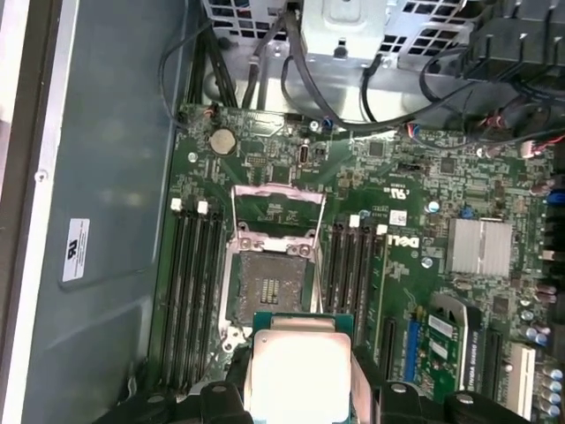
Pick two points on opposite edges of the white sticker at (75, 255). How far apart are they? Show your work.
Actual size ≈ 3.1 cm
Edge pixels: (72, 280), (80, 218)
Size in pixels = sqrt((80 - 72)^2 + (280 - 218)^2) = 63 px
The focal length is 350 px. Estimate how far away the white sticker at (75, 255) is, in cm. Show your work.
Distance from the camera = focal length * actual size / size in pixels = 350 * 3.1 / 63 = 17.2 cm
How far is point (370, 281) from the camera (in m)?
0.27
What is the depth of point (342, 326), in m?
0.15
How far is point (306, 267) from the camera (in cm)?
27.5
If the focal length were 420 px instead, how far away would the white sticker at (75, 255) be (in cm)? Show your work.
Distance from the camera = focal length * actual size / size in pixels = 420 * 3.1 / 63 = 20.7 cm
